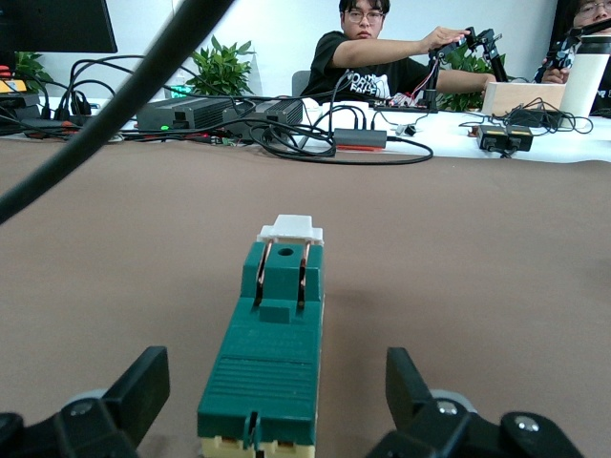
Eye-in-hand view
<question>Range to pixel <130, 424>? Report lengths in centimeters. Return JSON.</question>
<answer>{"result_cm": 11.9}</answer>
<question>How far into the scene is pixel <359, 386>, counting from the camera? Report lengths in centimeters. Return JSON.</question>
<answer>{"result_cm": 18.1}</answer>
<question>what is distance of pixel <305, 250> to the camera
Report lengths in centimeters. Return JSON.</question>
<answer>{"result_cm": 21.3}</answer>
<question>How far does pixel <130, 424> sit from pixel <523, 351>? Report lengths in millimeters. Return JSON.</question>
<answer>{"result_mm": 198}</answer>
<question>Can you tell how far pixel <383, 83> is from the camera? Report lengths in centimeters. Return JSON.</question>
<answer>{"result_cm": 163.0}</answer>
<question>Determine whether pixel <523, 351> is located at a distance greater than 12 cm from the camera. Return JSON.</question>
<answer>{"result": true}</answer>
